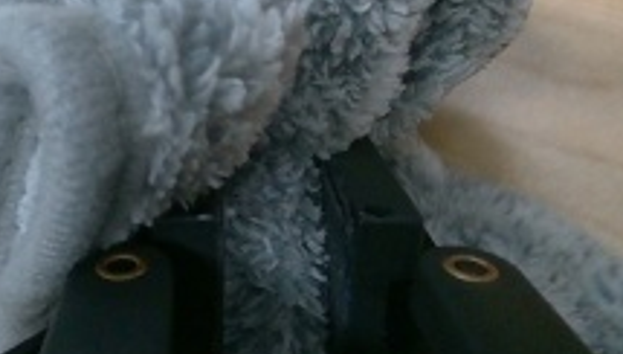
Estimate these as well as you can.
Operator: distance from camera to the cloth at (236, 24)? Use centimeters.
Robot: 7.6 cm or so.
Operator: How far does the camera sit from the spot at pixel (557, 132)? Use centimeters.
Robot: That's 14.1 cm.
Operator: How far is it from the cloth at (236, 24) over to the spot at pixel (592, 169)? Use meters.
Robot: ~0.090 m
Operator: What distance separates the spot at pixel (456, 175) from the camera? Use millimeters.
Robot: Maybe 132 mm.
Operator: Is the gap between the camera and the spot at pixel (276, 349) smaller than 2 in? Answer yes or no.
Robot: No.
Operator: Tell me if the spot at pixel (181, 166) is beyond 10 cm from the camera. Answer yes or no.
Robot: No.
